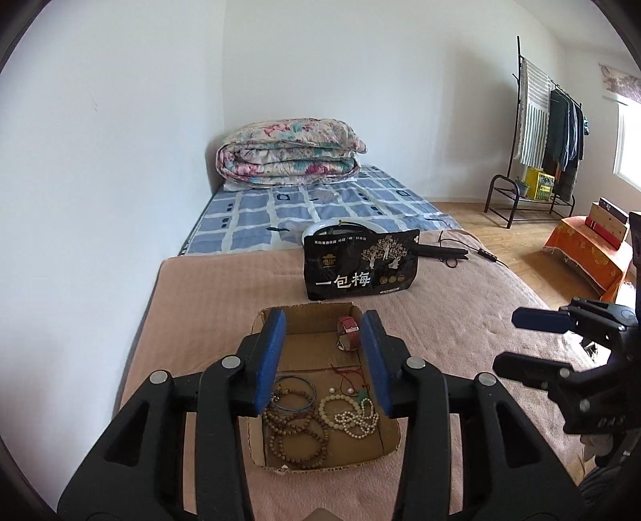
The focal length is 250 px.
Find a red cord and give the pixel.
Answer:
(347, 372)

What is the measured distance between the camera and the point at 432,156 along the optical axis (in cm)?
175.6

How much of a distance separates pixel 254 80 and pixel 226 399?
5.578ft

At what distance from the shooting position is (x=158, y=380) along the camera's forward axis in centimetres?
6.5

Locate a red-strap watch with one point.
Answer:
[347, 337]

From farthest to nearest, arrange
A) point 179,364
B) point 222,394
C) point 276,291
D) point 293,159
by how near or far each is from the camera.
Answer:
point 293,159, point 276,291, point 179,364, point 222,394

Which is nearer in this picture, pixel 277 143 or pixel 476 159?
pixel 277 143

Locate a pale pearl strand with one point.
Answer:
(359, 423)

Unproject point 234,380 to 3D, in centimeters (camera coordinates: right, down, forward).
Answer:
(-3.0, 4.4, 7.3)

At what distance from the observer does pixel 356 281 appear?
492 millimetres

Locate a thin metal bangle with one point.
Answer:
(295, 395)

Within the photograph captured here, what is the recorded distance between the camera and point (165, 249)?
0.592 m

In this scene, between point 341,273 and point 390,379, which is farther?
point 341,273

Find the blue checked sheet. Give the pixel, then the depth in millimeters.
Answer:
[305, 213], 905 millimeters

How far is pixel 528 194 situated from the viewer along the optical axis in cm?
160.7

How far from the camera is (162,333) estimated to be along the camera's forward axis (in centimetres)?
39.2

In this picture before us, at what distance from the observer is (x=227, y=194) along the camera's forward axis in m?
1.120

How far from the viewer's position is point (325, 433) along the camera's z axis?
261 mm

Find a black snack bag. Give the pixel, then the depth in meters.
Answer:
(361, 267), 0.484 meters

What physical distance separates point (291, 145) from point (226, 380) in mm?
1162

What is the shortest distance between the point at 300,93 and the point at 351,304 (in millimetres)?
1488

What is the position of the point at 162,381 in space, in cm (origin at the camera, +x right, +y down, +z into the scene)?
(-5.6, 4.6, 6.5)

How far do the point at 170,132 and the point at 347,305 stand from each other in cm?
70.9
